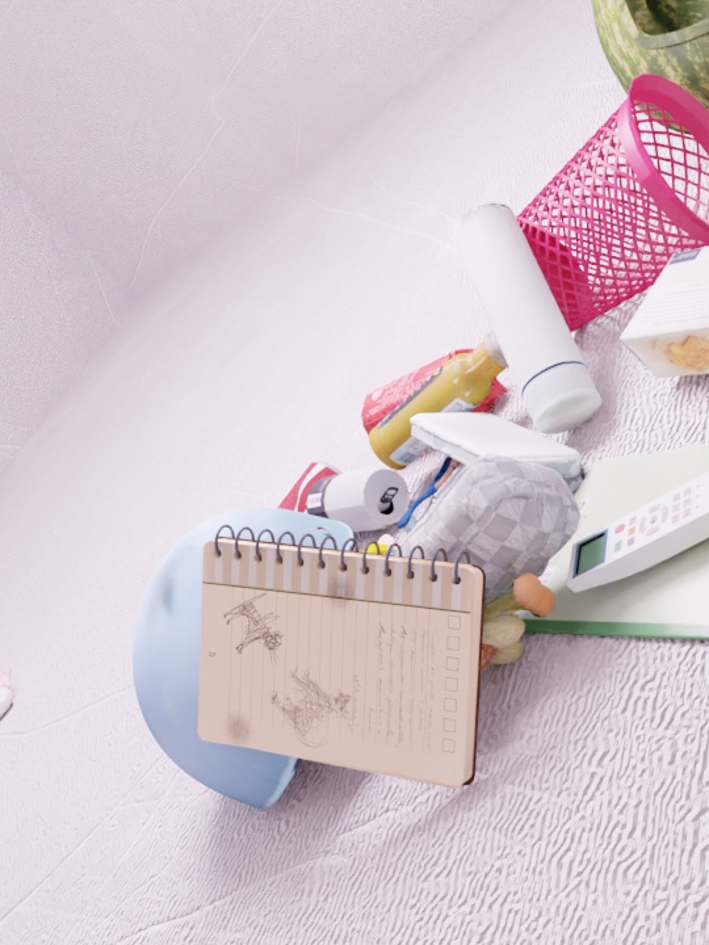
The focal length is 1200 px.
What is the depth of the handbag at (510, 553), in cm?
89.9
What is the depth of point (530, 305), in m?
1.097
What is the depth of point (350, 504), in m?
1.224
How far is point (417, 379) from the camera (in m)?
1.262
